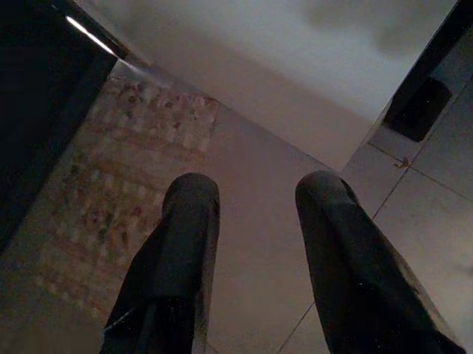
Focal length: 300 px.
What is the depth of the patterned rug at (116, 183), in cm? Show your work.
True span ≈ 62.3 cm
Edges: (52, 293), (172, 90)
Span in the image = sqrt((172 - 52)^2 + (293 - 90)^2) = 236 px
Distance = focal length * true span / span in the image = 300 * 62.3 / 236 = 79.2 cm
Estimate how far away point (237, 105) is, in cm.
59.9
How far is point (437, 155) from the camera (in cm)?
58.1
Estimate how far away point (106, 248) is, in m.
0.753
